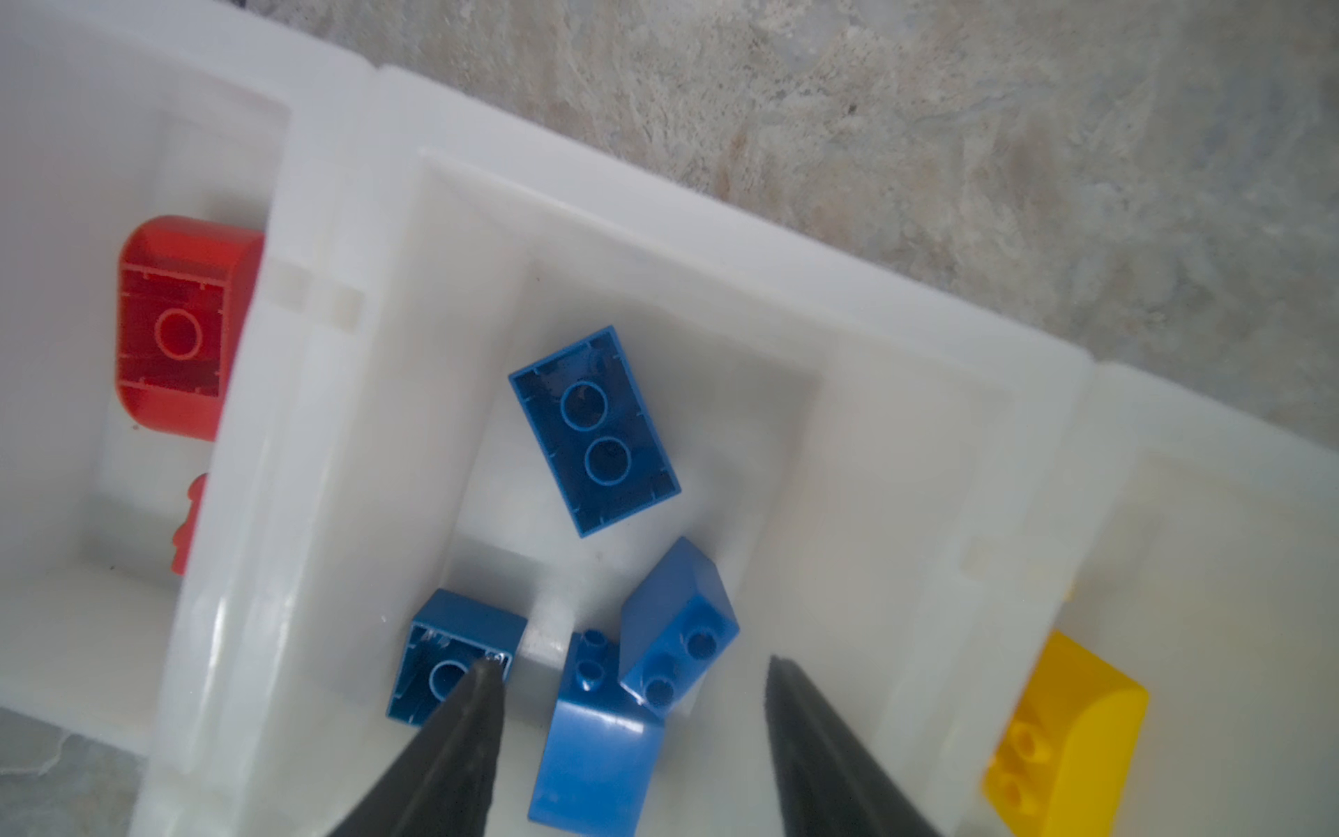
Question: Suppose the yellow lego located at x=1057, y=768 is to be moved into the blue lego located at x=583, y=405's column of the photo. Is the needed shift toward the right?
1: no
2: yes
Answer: 1

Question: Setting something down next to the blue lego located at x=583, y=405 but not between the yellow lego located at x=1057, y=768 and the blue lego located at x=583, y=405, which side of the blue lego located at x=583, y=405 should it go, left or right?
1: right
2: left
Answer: 2

